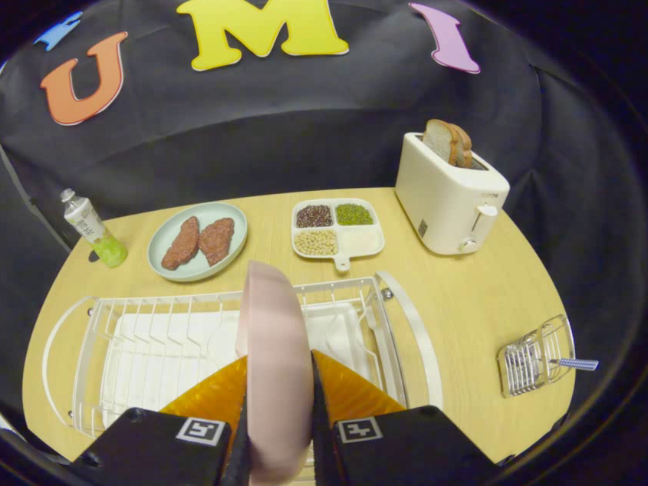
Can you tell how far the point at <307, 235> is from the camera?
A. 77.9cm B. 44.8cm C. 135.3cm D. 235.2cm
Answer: B.
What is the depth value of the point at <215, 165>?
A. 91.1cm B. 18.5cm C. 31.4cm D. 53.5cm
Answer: D.
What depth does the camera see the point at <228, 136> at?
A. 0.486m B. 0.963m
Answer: A.
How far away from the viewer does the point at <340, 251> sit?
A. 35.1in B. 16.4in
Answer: B.
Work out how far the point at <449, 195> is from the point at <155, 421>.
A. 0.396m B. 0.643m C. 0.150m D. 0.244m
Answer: A.
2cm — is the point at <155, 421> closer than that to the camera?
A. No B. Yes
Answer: A.
